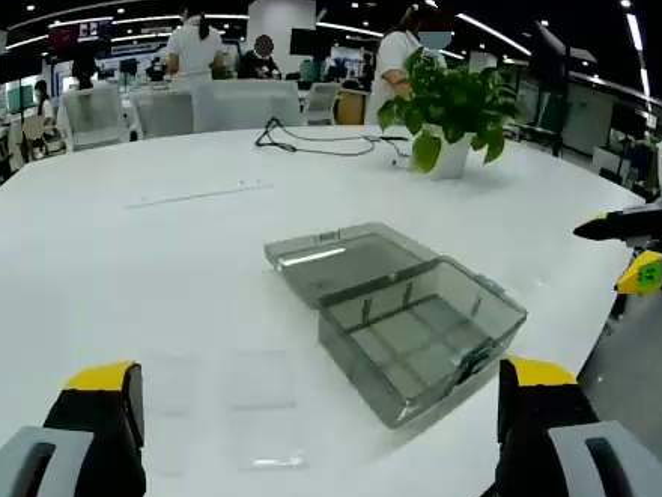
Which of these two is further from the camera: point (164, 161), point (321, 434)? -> The more distant is point (164, 161).
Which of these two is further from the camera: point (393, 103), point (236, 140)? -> The more distant is point (236, 140).
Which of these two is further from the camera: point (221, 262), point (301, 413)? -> The more distant is point (221, 262).
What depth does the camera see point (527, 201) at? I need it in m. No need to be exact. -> The camera is 0.68 meters from point (527, 201).
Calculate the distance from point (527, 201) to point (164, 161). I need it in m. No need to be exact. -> 0.92 meters
